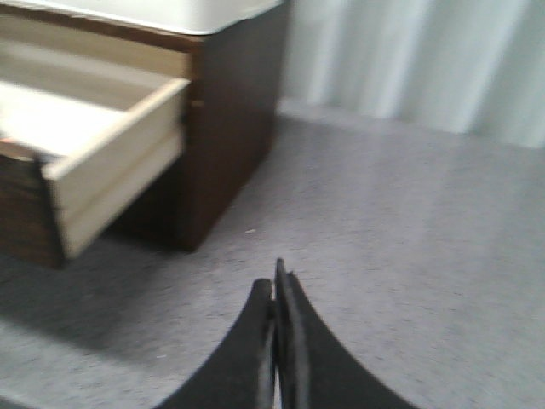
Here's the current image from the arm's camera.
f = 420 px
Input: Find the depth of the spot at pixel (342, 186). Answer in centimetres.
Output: 55.9 cm or so.
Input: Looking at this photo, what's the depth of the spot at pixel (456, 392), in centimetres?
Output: Roughly 32.6 cm.
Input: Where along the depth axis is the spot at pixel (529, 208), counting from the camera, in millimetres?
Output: 560 mm.
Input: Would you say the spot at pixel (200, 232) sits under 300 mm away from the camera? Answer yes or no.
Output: no
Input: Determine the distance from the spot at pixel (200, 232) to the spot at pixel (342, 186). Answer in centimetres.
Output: Estimated: 21.9 cm.
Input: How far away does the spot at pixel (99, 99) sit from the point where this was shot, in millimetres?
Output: Approximately 414 mm.
